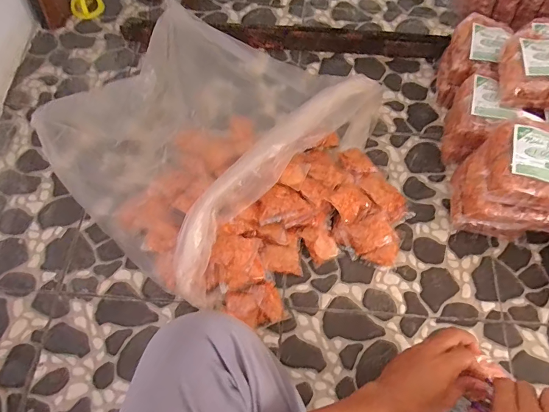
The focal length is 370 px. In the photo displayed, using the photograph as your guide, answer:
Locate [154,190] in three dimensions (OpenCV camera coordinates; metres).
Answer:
(-0.212, -0.025, 0.659)

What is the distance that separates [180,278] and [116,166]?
288 mm

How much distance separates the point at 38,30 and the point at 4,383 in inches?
30.62

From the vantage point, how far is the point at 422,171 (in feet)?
2.57

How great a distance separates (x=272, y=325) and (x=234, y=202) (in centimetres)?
22.2

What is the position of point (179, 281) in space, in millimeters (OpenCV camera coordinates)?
(-155, 125, 600)

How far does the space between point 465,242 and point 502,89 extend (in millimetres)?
295

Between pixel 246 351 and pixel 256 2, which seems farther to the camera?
pixel 256 2

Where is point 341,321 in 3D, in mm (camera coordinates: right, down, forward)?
(121, 207, 641)

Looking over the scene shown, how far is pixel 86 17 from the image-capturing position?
3.155 ft

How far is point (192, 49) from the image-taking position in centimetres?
84.4

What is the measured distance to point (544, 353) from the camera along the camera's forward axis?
613 mm

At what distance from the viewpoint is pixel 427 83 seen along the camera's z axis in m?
0.88

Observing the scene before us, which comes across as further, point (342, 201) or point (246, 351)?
point (342, 201)

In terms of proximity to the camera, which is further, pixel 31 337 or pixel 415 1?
pixel 415 1

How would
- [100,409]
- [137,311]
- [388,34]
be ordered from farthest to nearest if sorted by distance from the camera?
[388,34]
[137,311]
[100,409]

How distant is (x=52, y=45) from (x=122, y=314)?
0.69 m

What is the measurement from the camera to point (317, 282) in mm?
669

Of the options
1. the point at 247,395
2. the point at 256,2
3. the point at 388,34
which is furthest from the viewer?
the point at 256,2

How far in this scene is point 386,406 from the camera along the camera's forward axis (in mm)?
409

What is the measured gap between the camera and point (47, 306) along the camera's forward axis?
0.64m

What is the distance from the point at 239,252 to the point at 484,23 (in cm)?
72.7

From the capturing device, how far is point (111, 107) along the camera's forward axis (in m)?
0.75
